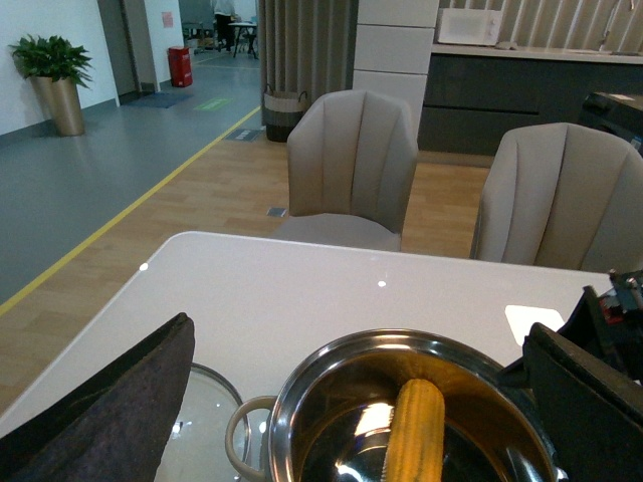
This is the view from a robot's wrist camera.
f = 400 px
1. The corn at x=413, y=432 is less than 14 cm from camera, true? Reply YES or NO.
NO.
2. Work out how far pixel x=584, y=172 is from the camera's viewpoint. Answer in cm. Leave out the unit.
109.6
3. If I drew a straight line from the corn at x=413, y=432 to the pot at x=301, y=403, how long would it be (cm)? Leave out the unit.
9.8
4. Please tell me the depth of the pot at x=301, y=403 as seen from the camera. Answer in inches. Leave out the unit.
13.5
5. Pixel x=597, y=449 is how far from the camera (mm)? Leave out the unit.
77
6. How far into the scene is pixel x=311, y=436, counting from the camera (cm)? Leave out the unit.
37.2
